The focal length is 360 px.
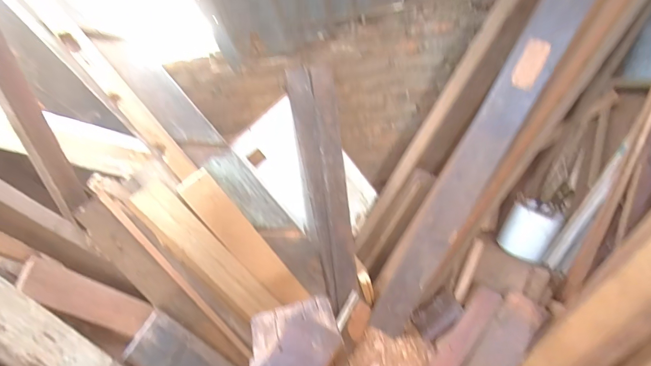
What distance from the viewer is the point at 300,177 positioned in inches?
57.55

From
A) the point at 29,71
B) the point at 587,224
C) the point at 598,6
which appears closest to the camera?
the point at 598,6

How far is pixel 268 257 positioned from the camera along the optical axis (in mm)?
1223

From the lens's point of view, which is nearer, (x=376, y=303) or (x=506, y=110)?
(x=506, y=110)

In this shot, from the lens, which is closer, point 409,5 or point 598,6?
point 598,6

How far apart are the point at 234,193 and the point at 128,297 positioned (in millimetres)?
458

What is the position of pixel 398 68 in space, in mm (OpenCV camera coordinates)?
(284, -446, 1410)

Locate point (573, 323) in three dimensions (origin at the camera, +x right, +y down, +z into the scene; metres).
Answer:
(0.734, 0.416, 1.073)

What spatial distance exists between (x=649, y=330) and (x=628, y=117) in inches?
30.49

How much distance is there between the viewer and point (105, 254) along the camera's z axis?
0.980 metres

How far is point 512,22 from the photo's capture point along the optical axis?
1141 millimetres

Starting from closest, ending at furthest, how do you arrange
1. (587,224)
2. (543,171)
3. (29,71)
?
(29,71)
(587,224)
(543,171)

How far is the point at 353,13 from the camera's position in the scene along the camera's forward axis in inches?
47.92

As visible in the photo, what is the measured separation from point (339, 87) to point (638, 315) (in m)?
1.147

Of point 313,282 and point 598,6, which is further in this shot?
point 313,282

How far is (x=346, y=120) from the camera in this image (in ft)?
4.961

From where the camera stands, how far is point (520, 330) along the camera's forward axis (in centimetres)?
121.3

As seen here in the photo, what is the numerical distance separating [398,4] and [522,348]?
4.045ft

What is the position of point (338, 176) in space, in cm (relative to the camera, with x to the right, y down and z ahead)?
(4.7, -2.4, 134.1)

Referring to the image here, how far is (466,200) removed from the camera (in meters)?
1.160

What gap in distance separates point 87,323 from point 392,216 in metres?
1.052

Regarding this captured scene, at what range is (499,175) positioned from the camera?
1.169 meters

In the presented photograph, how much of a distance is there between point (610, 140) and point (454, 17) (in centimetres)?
75.8
